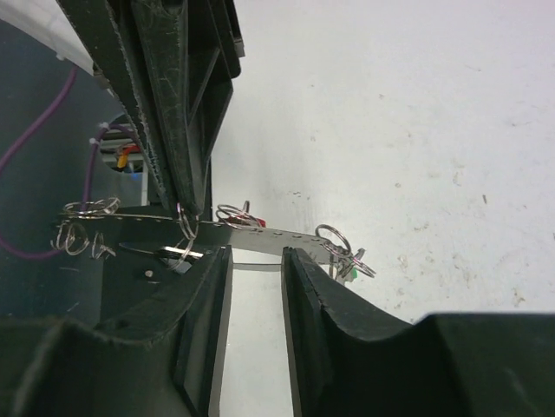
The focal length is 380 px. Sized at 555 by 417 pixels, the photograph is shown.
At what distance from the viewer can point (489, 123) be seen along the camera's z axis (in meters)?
0.525

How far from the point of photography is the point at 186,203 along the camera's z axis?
0.499 feet

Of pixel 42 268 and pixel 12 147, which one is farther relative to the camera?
pixel 12 147

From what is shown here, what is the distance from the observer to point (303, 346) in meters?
0.091

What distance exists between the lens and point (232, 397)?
40.3 centimetres

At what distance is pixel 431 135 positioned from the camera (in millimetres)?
517

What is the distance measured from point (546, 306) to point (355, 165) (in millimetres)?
274

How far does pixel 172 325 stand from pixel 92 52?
0.113 metres

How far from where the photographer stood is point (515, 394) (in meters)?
0.031

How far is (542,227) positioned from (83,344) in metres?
0.559

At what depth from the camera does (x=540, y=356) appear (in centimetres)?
3.3

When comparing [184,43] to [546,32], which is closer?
[184,43]

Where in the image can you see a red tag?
(255,222)

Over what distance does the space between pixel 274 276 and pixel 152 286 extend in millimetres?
145

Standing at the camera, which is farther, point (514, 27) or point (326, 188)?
point (514, 27)

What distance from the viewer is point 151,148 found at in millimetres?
145

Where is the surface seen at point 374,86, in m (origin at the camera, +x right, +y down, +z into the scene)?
(0.138, -0.175, 0.543)

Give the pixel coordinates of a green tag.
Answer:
[354, 272]

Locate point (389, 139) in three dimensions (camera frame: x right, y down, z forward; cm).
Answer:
(15.1, -9.3, 51.4)
